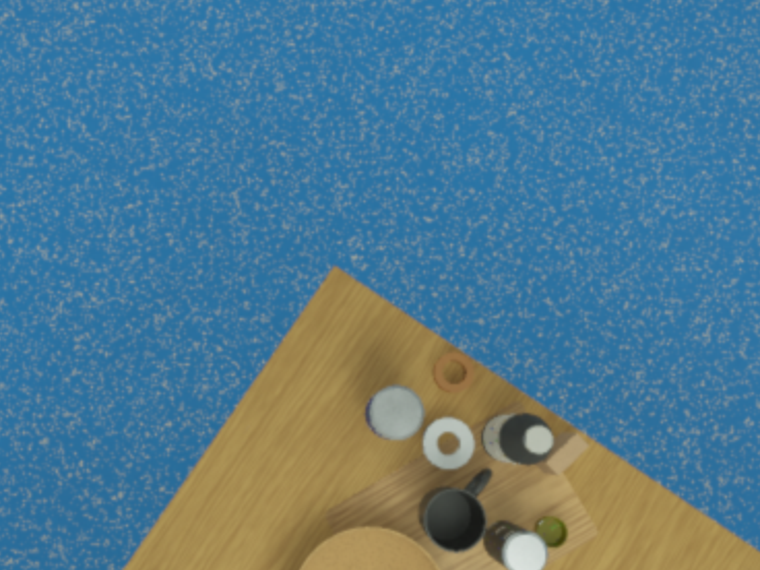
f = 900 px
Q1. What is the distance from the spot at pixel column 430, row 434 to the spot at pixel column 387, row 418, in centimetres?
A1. Approx. 12 cm

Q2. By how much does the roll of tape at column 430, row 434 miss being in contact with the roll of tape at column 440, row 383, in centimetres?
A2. Approx. 3 cm

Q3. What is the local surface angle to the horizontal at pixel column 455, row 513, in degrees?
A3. Approx. 1 degree

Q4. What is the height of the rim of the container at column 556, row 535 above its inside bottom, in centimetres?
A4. Approx. 2 cm

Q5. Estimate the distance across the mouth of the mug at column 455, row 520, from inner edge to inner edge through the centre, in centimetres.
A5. Approx. 7 cm

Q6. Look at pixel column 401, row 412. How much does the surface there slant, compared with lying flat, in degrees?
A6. Approx. 0 degrees

